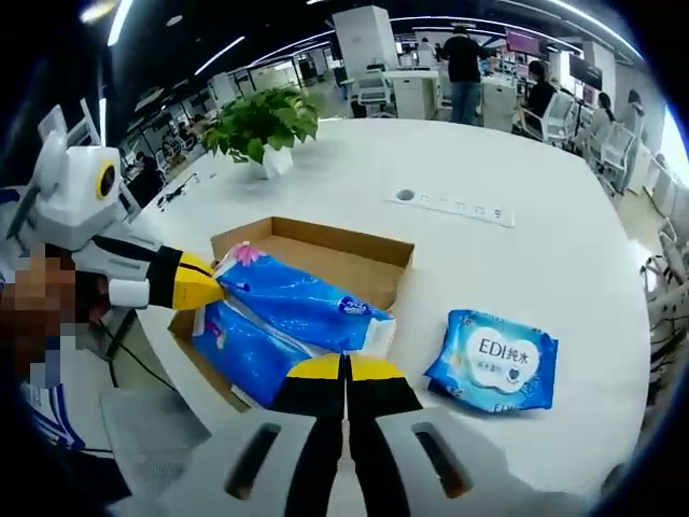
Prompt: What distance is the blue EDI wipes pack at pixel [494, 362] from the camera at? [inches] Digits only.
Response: 8.0

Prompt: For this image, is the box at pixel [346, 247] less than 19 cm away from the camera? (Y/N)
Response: N

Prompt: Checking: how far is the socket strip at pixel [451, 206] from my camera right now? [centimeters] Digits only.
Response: 43.7

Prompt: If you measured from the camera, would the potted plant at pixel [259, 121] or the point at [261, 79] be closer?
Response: potted plant at pixel [259, 121]

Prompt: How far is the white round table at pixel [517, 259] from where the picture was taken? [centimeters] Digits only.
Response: 31.8

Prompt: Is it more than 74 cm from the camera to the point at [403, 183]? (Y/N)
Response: N

